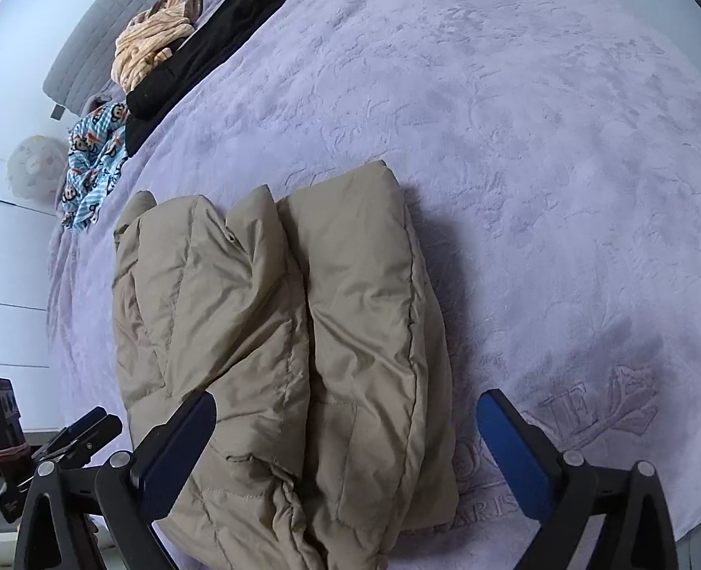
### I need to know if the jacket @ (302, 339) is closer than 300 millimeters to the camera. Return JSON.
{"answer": true}

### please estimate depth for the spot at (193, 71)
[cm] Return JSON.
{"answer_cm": 47.9}

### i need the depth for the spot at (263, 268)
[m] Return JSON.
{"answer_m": 0.175}

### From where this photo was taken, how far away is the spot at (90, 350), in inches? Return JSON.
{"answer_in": 20.1}

